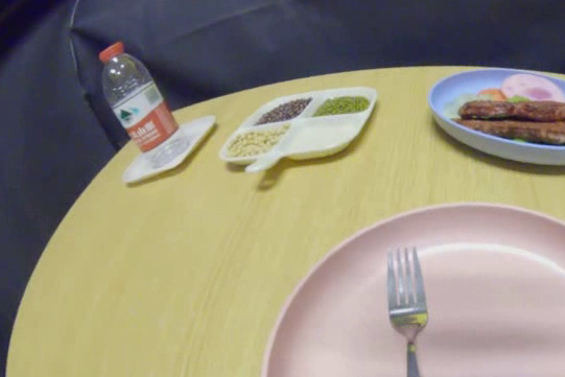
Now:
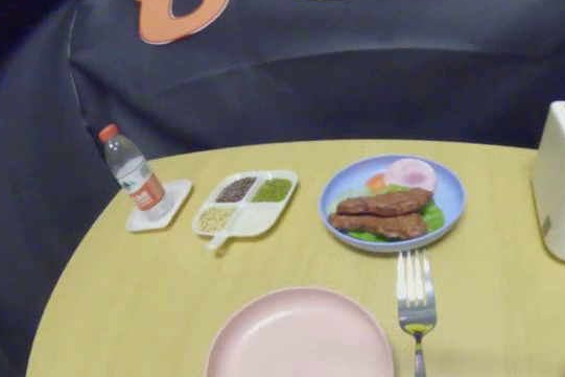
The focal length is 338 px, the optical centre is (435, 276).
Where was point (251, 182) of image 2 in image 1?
[305, 102]
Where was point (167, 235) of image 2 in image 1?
[180, 176]
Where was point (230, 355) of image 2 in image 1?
[309, 344]
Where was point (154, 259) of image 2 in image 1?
[157, 209]
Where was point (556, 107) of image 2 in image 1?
out of view
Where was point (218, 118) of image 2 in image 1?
[247, 59]
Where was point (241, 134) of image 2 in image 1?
[276, 75]
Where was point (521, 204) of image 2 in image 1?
out of view
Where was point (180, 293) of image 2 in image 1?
[195, 247]
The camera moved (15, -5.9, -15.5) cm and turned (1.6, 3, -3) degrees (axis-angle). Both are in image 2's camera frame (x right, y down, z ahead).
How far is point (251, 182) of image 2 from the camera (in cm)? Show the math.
Match in image 1: (305, 102)
Lens distortion: too large to triangulate
Estimated depth ≈ 48.7 cm
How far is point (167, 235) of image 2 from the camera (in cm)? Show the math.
Match in image 1: (180, 176)
Lens distortion: too large to triangulate
Estimated depth ≈ 43.3 cm
